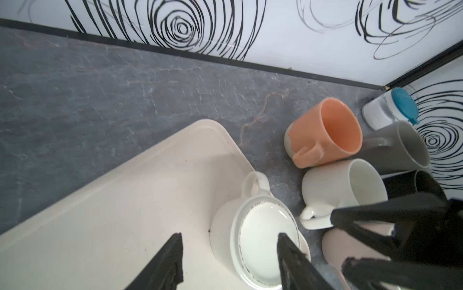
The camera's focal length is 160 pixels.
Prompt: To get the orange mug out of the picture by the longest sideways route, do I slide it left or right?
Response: left

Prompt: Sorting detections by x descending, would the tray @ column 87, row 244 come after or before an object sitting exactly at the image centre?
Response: after

